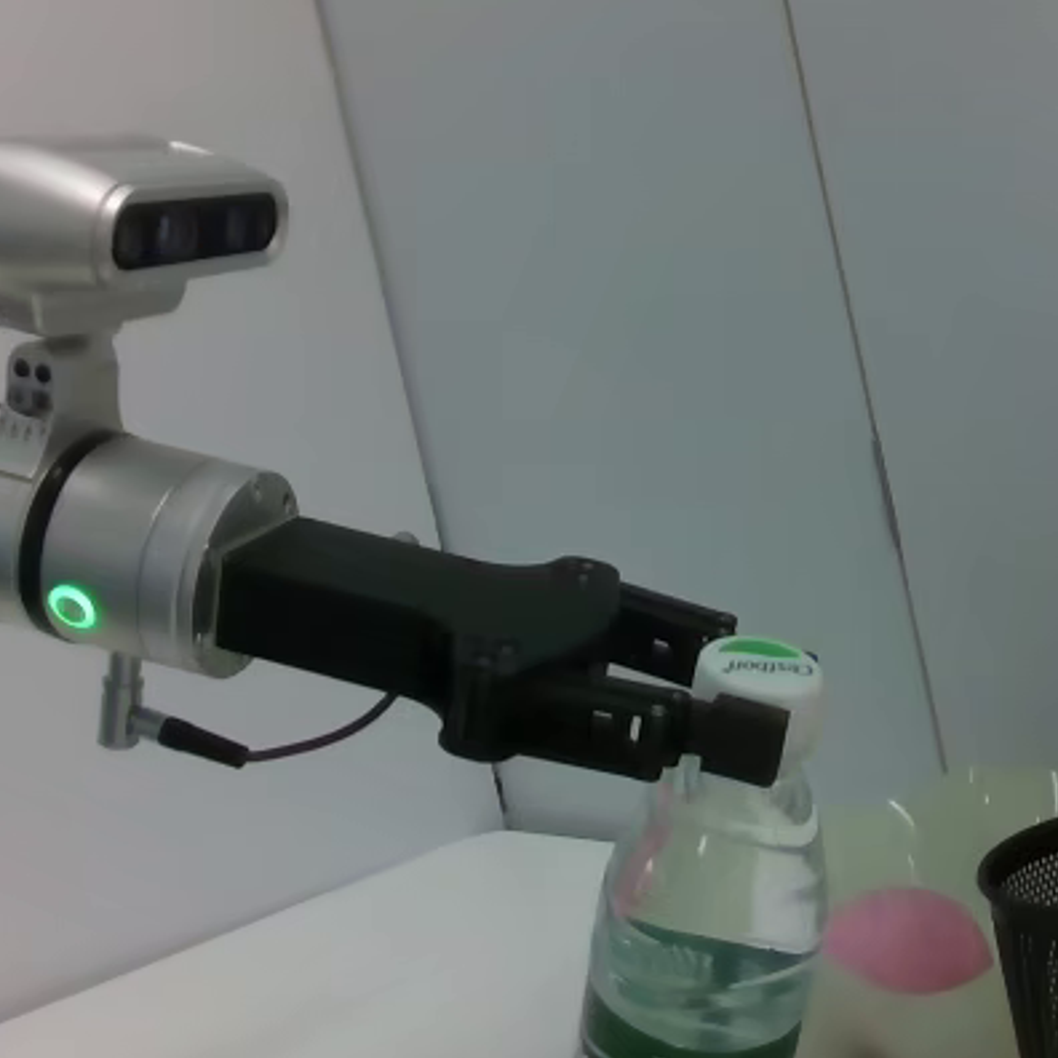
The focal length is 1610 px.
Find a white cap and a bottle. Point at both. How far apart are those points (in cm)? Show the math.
White cap: at (760, 669), depth ≈ 40.0 cm
Bottle: at (712, 915), depth ≈ 40.8 cm
Offset across the image ≈ 6.4 cm
Depth offset = 40.8 - 40.0 = 0.8 cm
Straight-line distance = √(offset across the image² + depth offset²) = √(6.4² + 0.8²) = 6.4 cm
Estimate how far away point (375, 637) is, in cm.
40.2
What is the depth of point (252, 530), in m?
0.42
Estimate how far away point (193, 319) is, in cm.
92.7
